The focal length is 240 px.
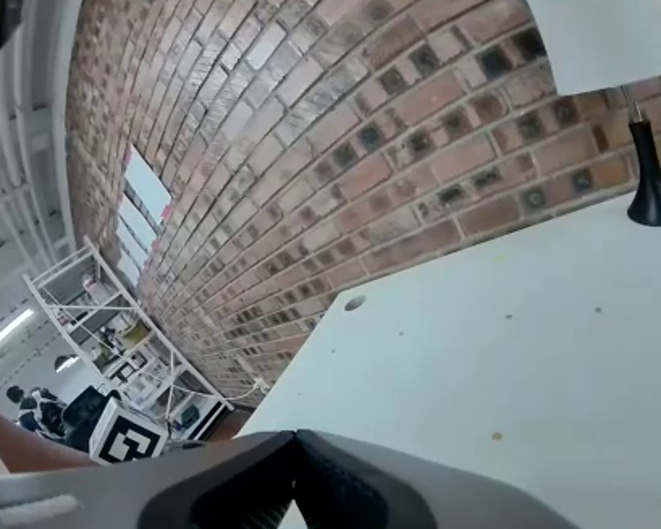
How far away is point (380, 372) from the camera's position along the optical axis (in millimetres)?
316

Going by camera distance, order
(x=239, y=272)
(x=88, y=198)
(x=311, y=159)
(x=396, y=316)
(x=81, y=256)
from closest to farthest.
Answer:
(x=396, y=316)
(x=311, y=159)
(x=239, y=272)
(x=88, y=198)
(x=81, y=256)

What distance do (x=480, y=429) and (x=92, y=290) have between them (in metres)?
2.411

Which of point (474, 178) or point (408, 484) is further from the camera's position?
point (474, 178)

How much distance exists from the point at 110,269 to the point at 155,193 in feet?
4.481

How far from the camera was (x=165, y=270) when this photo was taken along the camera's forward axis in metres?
1.139

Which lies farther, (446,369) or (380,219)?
(380,219)

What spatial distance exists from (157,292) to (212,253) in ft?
2.712

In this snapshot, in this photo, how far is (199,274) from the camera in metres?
0.994

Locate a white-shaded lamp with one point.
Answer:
(614,13)

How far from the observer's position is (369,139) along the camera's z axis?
1.600 ft

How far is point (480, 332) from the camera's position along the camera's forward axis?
0.918 ft

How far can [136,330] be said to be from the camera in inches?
60.57

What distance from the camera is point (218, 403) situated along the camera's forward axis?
1.842m

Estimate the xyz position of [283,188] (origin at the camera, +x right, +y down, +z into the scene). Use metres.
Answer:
(-0.117, -0.198, 0.623)

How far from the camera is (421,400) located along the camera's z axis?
23.9cm

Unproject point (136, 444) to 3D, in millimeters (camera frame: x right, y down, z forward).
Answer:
(-194, 175, 155)

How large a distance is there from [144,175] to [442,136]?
1.035m
